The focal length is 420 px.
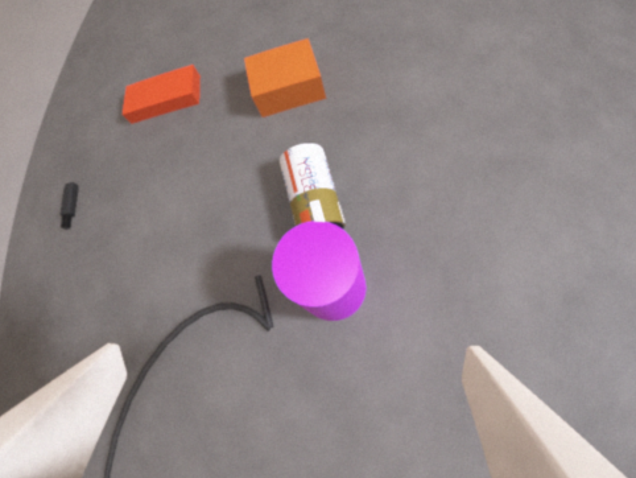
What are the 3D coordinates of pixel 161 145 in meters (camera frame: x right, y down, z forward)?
(-0.139, -0.083, 0.350)

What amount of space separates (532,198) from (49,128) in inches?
18.76

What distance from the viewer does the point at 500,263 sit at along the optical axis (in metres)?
0.28

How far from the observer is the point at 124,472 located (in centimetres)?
27.2

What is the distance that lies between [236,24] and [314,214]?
242mm

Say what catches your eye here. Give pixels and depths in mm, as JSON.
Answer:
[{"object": "plug", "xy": [69, 205], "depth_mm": 338}, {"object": "cylinder", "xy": [319, 270], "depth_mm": 216}, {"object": "block", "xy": [284, 78], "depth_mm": 311}, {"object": "battery", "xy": [310, 185], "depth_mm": 278}]

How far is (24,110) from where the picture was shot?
1.61 metres

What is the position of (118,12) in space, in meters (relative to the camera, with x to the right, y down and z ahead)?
(-0.247, -0.281, 0.429)

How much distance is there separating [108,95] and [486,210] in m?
0.38

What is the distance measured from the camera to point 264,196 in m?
0.32

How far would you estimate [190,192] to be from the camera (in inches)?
13.01

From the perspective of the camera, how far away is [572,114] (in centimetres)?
29.8

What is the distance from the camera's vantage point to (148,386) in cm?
28.9

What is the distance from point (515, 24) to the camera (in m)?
0.33

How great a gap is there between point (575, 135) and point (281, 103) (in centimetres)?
24.4
